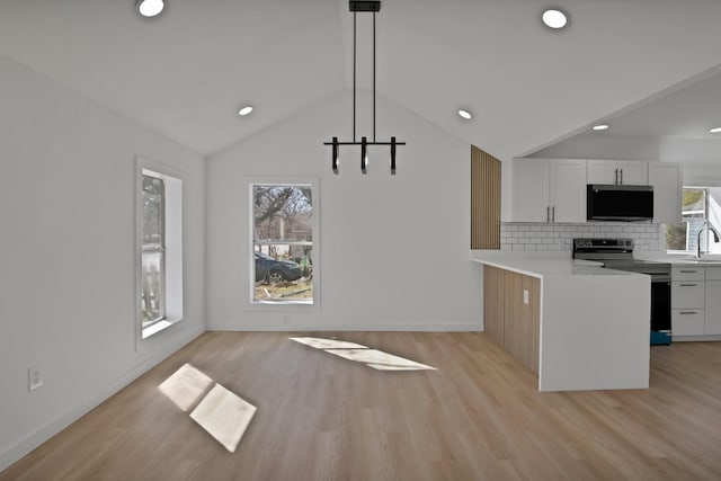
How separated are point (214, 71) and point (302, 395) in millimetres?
2653

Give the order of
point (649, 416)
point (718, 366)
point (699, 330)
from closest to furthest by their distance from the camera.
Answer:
point (649, 416) < point (718, 366) < point (699, 330)

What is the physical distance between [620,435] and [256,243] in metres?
4.24

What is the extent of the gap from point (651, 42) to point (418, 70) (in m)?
2.11

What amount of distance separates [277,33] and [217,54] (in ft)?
1.64

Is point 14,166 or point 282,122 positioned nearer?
point 14,166

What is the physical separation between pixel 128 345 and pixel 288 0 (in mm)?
2968

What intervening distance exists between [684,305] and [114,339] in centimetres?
582

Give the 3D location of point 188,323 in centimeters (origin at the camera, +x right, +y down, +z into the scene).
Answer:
(-196, 95, 489)

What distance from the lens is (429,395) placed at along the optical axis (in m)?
3.30

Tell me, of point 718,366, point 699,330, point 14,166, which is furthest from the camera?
point 699,330

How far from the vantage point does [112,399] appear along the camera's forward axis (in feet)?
10.6

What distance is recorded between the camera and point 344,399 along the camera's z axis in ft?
10.6

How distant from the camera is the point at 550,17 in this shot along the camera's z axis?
259 cm

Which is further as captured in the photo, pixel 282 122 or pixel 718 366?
pixel 282 122

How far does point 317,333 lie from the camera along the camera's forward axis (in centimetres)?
527

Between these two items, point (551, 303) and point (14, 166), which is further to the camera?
point (551, 303)

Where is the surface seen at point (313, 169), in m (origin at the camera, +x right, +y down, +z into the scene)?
(-0.59, -0.89, 5.41)

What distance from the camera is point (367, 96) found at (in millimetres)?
5453

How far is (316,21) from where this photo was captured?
350 cm

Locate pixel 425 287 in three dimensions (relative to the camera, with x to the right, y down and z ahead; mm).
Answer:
(821, 600, 5438)

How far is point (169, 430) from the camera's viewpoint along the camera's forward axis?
2719mm

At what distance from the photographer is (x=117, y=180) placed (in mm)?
3393
